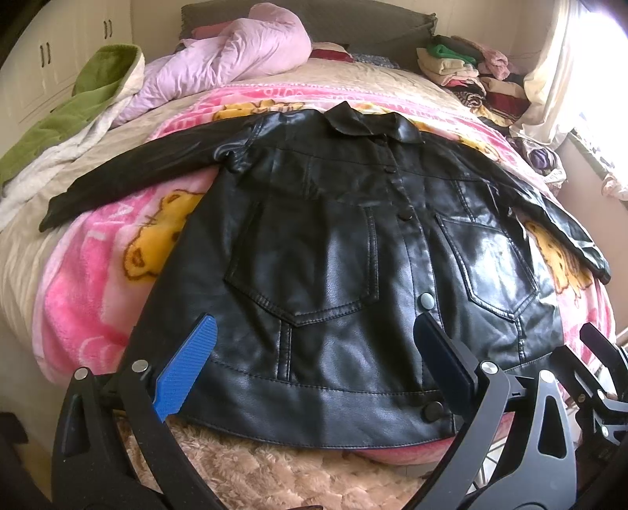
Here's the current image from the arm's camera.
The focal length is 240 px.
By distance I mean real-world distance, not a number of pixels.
How far is it from the spot at [298, 43] over to the spot at [331, 221]? Reply in plain English. Best guess: 109.5 cm.
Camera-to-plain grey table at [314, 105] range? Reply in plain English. I can't tell, because I don't see any plain grey table.
